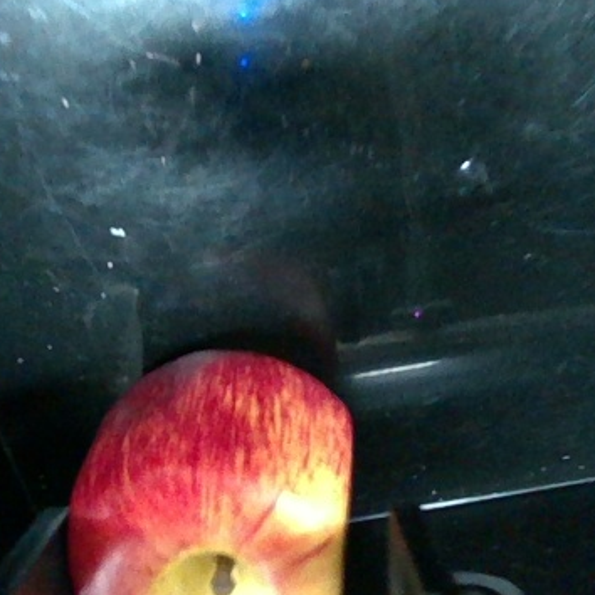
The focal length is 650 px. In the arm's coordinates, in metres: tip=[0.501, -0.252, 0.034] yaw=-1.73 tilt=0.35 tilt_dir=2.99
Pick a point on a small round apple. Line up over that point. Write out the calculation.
Small round apple: at (210, 531)
Where the gripper would land: (234, 529)
Error right in the picture: about -0.003 m
Error up in the picture: about 0.022 m
Picture right, in the arm's axes = (cos(yaw), sin(yaw)) = (cos(-1.73), sin(-1.73)) = (-0.159, -0.987)
Picture up, in the arm's axes = (-sin(yaw), cos(yaw)) = (0.987, -0.159)
Move = error right * picture right + error up * picture up = -0.003 * (-0.159, -0.987) + 0.022 * (0.987, -0.159) = (0.022, -0.001) m
Goal = tip + move = (0.501, -0.252) + (0.022, -0.001) = (0.523, -0.253) m
Length of the move = sqrt(0.022^2 + (-0.001)^2) = 0.022 m
Lined up to begin with (within 0.02 m)? 0.022 >= 0.02, so no
